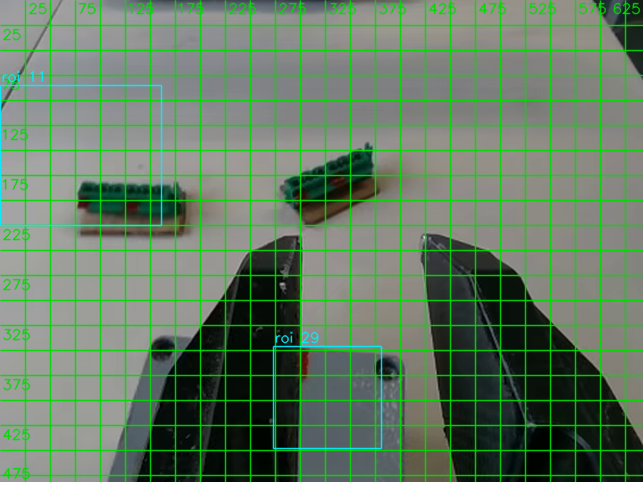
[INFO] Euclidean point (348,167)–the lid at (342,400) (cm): 13.7
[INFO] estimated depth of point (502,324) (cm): 6.9
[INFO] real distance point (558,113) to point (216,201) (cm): 20.4
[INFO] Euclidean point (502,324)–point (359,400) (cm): 9.8
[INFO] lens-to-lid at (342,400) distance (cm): 15.9
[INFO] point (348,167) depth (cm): 27.0
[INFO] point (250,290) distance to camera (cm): 7.3
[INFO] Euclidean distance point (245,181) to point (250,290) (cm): 21.8
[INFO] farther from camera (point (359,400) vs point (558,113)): point (558,113)
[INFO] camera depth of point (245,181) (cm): 28.6
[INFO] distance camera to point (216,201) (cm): 27.7
